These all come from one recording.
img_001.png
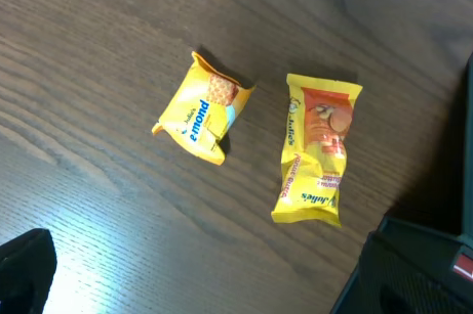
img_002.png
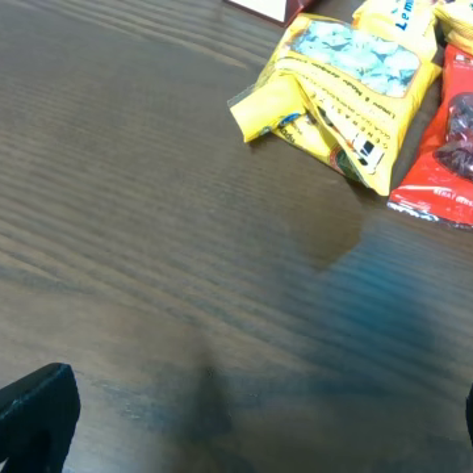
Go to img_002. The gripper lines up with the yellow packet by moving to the right.
